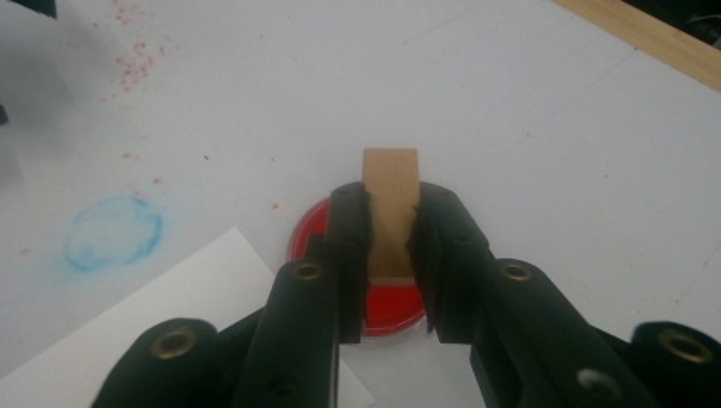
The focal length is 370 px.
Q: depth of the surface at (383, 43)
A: 28.8 cm from the camera.
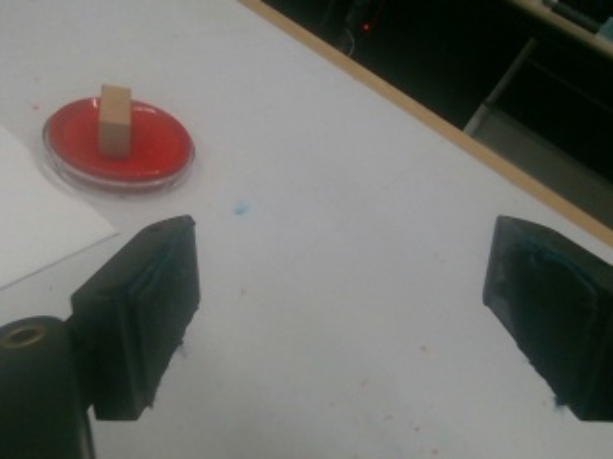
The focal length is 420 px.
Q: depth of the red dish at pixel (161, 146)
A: 24.3 cm from the camera.
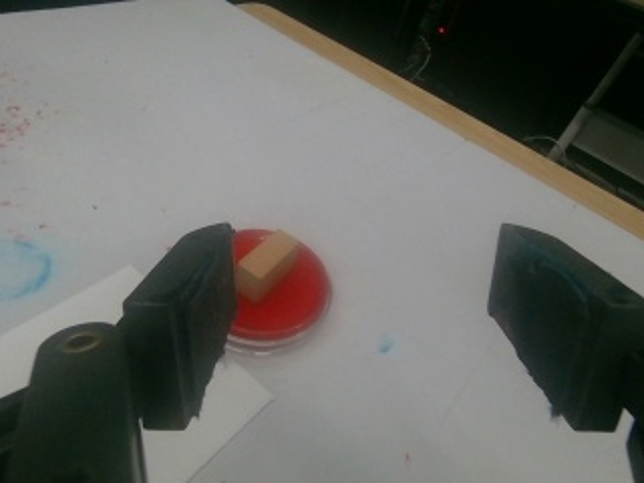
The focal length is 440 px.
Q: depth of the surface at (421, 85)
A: 187.7 cm from the camera.
